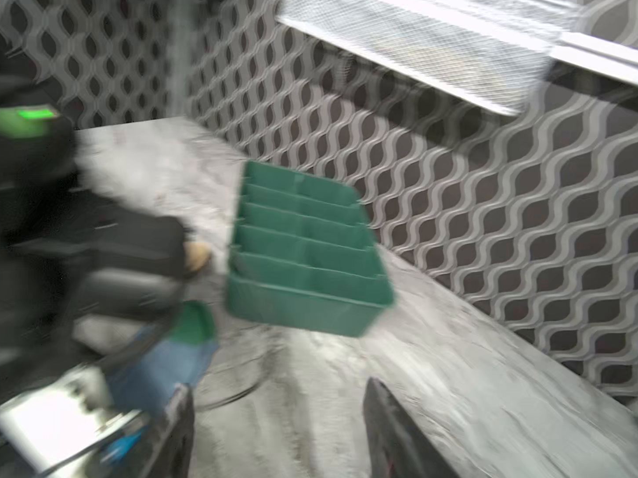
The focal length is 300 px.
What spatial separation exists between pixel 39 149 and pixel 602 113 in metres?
0.644

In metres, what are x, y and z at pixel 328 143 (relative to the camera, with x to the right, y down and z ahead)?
(0.016, -0.205, 0.679)

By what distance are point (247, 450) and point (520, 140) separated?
57.2 cm

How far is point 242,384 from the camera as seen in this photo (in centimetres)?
33.7

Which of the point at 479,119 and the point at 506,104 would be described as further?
the point at 479,119

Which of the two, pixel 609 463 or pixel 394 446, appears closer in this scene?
pixel 394 446

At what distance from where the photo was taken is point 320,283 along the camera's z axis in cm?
42.7

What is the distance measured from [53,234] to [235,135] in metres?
0.709

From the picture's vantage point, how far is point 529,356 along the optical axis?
1.841 feet

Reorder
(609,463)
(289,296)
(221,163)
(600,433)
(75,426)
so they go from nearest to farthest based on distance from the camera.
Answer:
1. (75,426)
2. (289,296)
3. (609,463)
4. (600,433)
5. (221,163)

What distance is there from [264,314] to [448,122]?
1.480 feet

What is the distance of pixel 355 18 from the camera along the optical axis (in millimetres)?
450

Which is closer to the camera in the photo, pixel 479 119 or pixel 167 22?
pixel 479 119

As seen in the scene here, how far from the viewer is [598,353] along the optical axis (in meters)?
0.577

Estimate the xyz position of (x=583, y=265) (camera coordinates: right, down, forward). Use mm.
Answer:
(422, 39, 543)

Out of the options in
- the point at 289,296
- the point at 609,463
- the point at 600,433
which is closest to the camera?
the point at 289,296

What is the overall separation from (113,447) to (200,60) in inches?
33.19

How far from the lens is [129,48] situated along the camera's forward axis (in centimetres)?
63.7

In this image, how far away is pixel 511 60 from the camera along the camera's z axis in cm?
39.1

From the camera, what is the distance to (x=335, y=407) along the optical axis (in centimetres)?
36.1

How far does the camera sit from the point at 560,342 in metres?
0.597

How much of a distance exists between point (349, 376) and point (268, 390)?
0.111 meters

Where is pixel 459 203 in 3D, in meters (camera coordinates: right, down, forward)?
(0.259, -0.064, 0.596)
